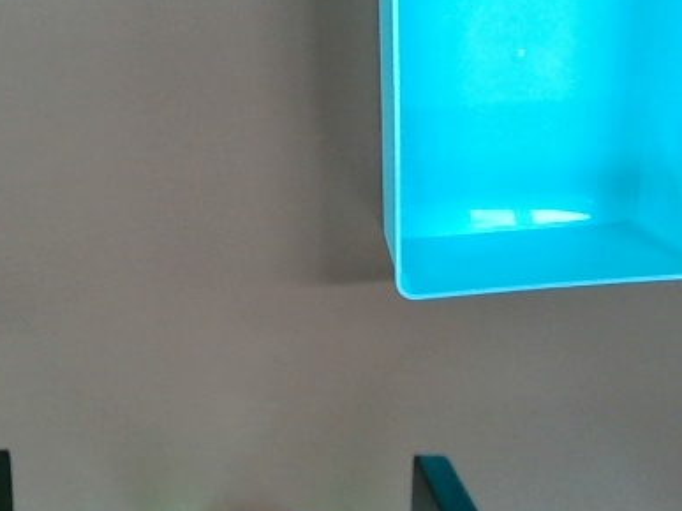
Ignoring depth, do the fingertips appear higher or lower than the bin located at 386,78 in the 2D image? Lower.
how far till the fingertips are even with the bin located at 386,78 35.2 centimeters.
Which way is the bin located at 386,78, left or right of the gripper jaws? Right.
